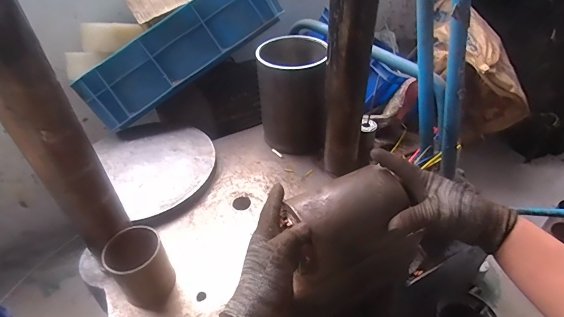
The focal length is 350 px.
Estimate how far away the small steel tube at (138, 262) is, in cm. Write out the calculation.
Endpoints: (116, 233), (166, 302)
True size ≈ 11.2 cm
Size in the image = √((166 - 116)² + (302 - 233)²) = 85 px
Distance = focal length · true size / size in the image = 350 · 11.2 / 85 = 46.1 cm
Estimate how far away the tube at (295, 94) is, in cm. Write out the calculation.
Endpoints: (292, 35), (292, 155)
True size ≈ 22.7 cm
Size in the image = 155 - 35 = 120 px
Distance = focal length · true size / size in the image = 350 · 22.7 / 120 = 66.2 cm
